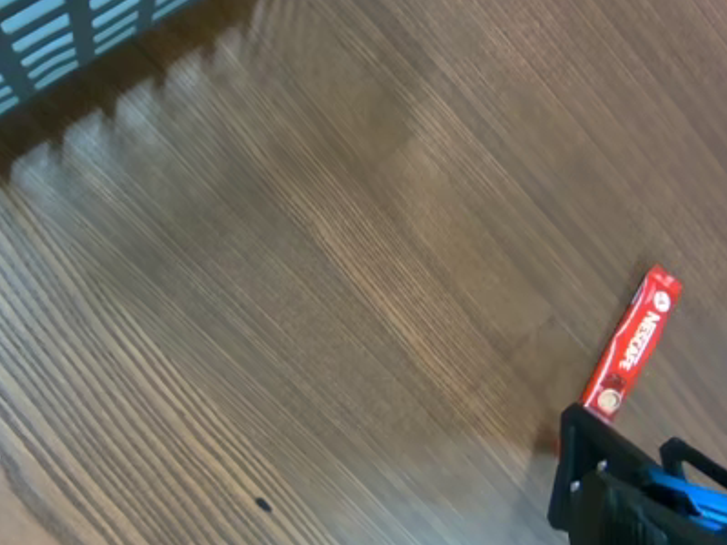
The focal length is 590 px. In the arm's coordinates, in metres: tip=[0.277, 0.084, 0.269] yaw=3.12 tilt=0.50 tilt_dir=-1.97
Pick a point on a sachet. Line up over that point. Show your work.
Sachet: at (633, 341)
Going straight down, the gripper lands at: (185, 353)
Gap right in the picture ≈ 0.323 m
Gap up in the picture ≈ 0.007 m
Picture right, in the arm's axes = (cos(yaw), sin(yaw)) = (cos(3.12), sin(3.12)) = (-1.000, 0.022)
Picture up, in the arm's axes = (-sin(yaw), cos(yaw)) = (-0.022, -1.000)
Move = gap right * picture right + gap up * picture up = 0.323 * (-1.000, 0.022) + 0.007 * (-0.022, -1.000) = (-0.323, 0.000) m
New position = tip + move = (0.277, 0.084) + (-0.323, 0.000) = (-0.046, 0.084) m
Length of the move = sqrt((-0.323)^2 + 0.000^2) = 0.323 m
Lined up to begin with (within 0.02 m)? 0.323 >= 0.02, so no
